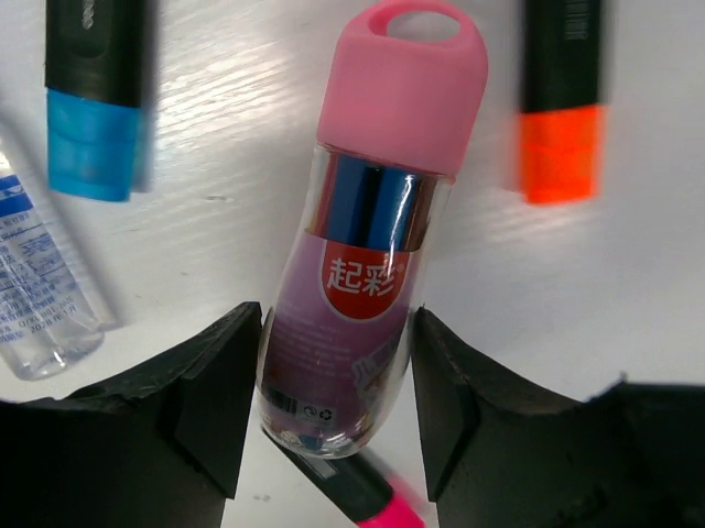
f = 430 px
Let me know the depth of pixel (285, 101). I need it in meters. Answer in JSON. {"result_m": 0.148}
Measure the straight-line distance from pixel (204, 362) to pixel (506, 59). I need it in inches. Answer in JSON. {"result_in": 5.3}
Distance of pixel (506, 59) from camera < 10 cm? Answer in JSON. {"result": false}
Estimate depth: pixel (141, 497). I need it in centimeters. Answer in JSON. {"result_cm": 6.9}
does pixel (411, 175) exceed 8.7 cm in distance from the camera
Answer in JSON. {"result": true}
